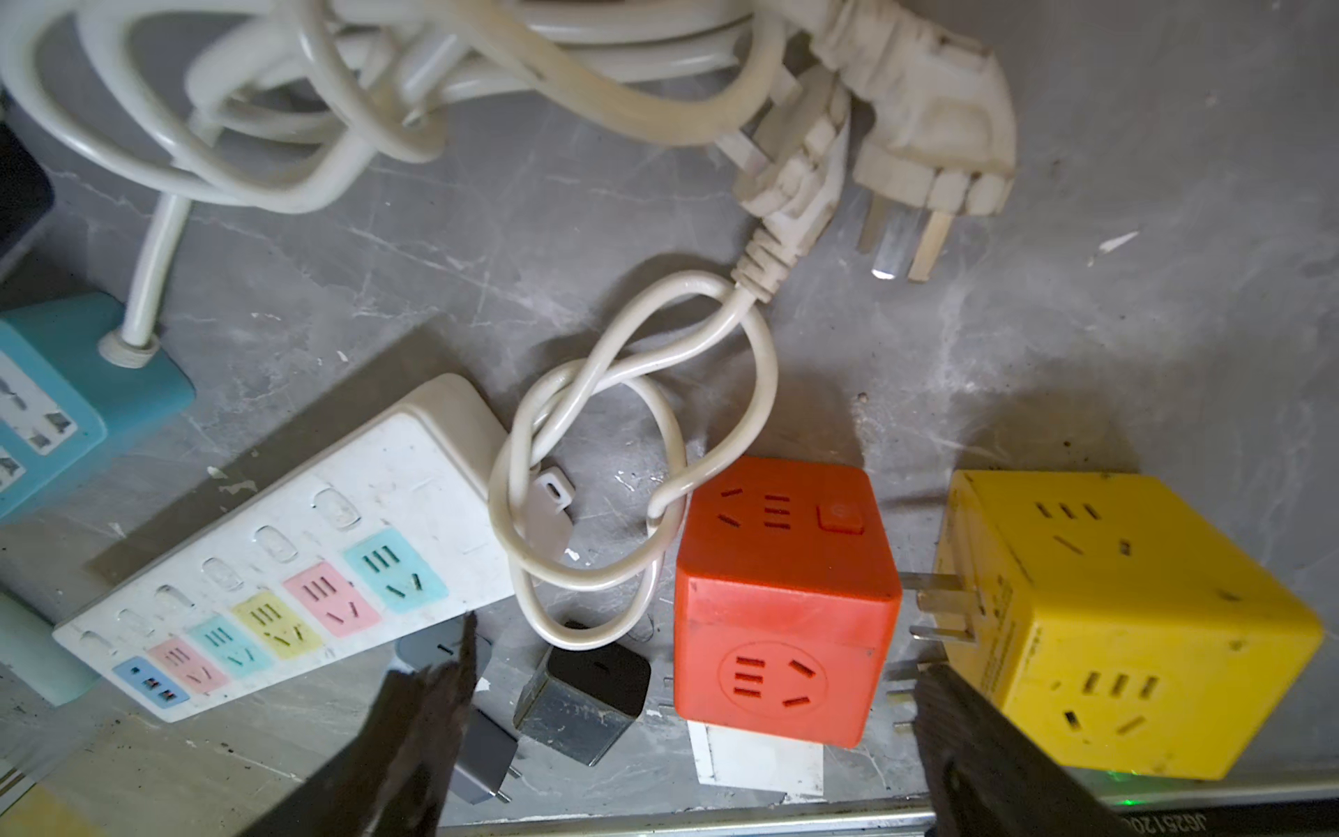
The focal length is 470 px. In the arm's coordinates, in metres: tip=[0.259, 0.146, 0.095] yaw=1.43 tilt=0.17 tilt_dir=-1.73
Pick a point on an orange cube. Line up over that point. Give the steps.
Orange cube: at (783, 601)
Going straight down, the gripper lands at: (707, 551)
Offset right in the picture ≈ 0.021 m
Offset up in the picture ≈ -0.006 m
Picture right, in the arm's axes = (cos(yaw), sin(yaw)) = (cos(1.43), sin(1.43)) = (0.140, 0.990)
Picture up, in the arm's axes = (-sin(yaw), cos(yaw)) = (-0.990, 0.140)
Move = offset right × picture right + offset up × picture up = 0.021 × (0.140, 0.990) + (-0.006) × (-0.990, 0.140) = (0.009, 0.020) m
Goal = tip + move = (0.259, 0.146) + (0.009, 0.020) = (0.268, 0.166) m
Length of the move = √(0.009² + 0.020²) = 0.022 m
Lined up already (within 0.02 m)? 0.022 ≥ 0.02, so no
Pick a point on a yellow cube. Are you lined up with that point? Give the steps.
Yellow cube: at (1131, 623)
Going straight down, the gripper lands at: (707, 551)
Offset right in the picture ≈ 0.100 m
Offset up in the picture ≈ 0.000 m
Picture right, in the arm's axes = (cos(yaw), sin(yaw)) = (cos(1.43), sin(1.43)) = (0.140, 0.990)
Picture up, in the arm's axes = (-sin(yaw), cos(yaw)) = (-0.990, 0.140)
Move = offset right × picture right + offset up × picture up = 0.100 × (0.140, 0.990) + 0.000 × (-0.990, 0.140) = (0.014, 0.099) m
Goal = tip + move = (0.259, 0.146) + (0.014, 0.099) = (0.273, 0.245) m
Length of the move = √(0.014² + 0.099²) = 0.100 m
Lined up (within 0.02 m)? 0.100 ≥ 0.02, so no
